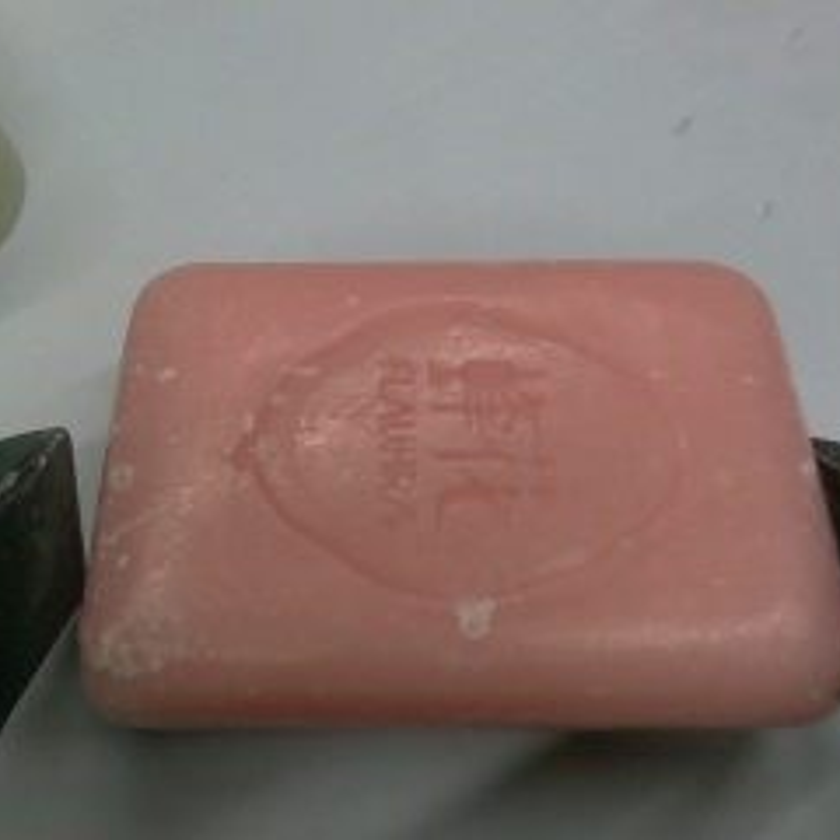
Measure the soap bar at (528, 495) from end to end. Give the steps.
Physical size ≈ 6.8 cm
Edge pixels: (103, 495), (820, 495)
Apparent size = 820 - 103 = 717 px
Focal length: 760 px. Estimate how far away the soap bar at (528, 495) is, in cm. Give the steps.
Distance = focal length · physical size / apparent size = 760 · 6.8 / 717 = 7.2 cm
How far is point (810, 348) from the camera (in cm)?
11.5
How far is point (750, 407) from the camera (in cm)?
7.4
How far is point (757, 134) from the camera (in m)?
0.134
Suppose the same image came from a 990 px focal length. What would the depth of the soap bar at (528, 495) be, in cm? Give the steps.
Distance = focal length · physical size / apparent size = 990 · 6.8 / 717 = 9.4 cm
